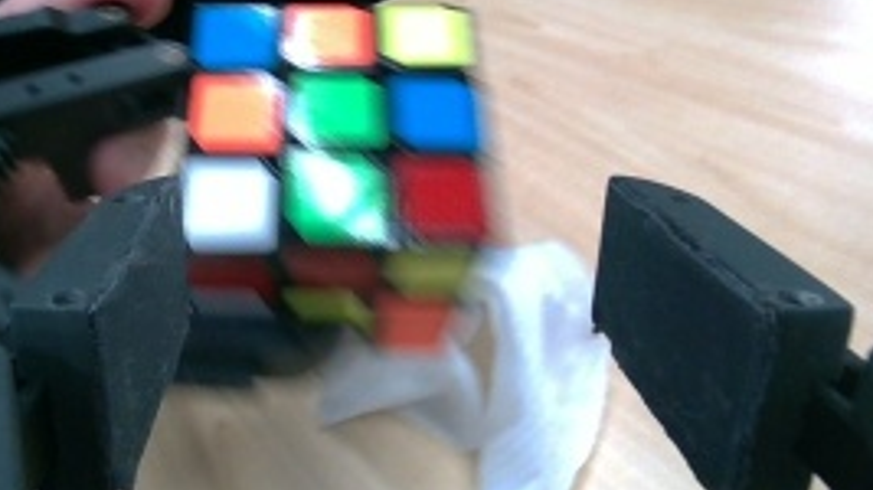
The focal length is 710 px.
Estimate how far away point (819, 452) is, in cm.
6.7
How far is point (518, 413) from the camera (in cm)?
22.6
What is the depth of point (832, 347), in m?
0.067
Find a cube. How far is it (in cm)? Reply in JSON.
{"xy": [338, 142], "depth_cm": 13.0}
